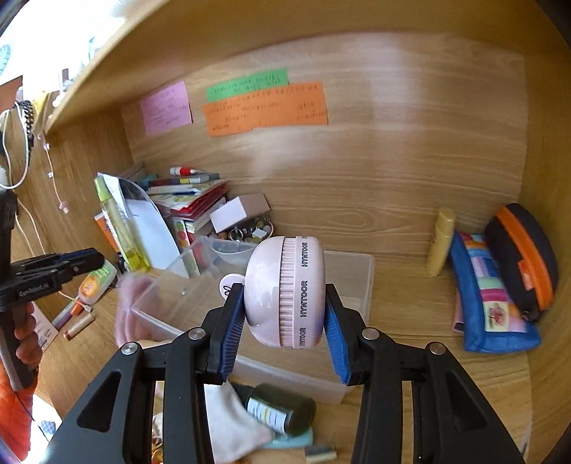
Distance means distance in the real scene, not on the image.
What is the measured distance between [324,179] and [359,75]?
0.541 ft

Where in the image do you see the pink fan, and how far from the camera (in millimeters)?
[281, 268], 102 millimeters

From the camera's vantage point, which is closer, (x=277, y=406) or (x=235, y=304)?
(x=235, y=304)

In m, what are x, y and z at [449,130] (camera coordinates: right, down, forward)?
(0.220, -0.135, 0.227)

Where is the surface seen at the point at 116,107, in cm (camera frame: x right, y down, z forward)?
(-37.9, -28.3, 35.7)

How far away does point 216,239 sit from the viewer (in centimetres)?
33.3

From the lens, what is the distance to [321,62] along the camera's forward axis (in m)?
0.24

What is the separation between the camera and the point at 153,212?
314 mm

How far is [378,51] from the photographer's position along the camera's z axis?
0.679ft

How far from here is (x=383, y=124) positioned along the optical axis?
0.26 m

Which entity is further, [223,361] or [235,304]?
[235,304]

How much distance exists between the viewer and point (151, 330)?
233mm

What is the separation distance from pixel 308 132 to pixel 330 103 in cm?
5.4

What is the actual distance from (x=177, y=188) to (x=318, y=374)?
34.2 centimetres

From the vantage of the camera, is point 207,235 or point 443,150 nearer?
point 443,150

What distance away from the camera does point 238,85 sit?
0.970 ft

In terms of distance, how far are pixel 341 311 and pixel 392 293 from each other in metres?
0.24

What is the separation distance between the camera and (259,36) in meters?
0.21
